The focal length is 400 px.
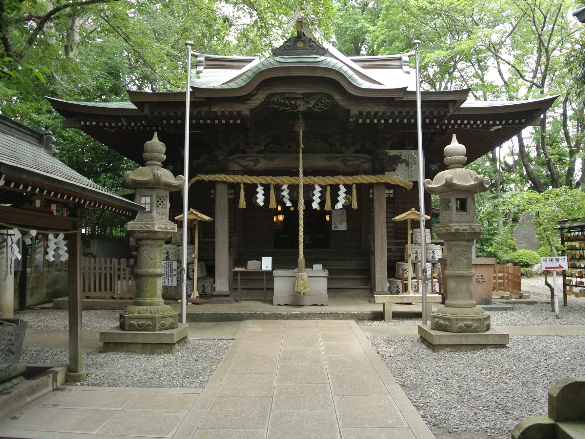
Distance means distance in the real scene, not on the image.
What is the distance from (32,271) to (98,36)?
32.8ft

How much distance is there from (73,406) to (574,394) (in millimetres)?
4208

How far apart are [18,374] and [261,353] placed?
2776 mm

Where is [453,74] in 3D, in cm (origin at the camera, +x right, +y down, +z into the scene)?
(807, -729, 1978)

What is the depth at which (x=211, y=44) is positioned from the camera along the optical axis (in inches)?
702

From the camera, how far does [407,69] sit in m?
13.1

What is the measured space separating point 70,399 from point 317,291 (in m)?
5.30

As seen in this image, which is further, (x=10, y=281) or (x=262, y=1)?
(x=262, y=1)

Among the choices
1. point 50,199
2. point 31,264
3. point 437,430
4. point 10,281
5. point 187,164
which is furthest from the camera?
point 31,264

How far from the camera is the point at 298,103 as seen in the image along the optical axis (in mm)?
8100

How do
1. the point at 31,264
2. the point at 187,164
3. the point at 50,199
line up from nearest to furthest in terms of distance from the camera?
the point at 50,199 → the point at 187,164 → the point at 31,264

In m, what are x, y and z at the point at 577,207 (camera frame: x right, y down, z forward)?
(6.53, -0.28, 8.96)

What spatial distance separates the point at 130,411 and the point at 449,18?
809 inches

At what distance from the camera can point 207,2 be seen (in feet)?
34.4

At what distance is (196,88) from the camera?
771 cm

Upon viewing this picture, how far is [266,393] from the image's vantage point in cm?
407

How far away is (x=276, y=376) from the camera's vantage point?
4595 mm

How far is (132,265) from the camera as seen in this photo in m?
9.49

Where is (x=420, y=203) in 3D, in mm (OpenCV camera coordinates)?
(2184, -271, 6703)

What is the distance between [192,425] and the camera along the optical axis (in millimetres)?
3348

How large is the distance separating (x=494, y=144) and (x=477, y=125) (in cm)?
243

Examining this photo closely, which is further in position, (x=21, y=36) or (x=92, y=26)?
(x=92, y=26)

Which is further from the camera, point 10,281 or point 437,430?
point 10,281
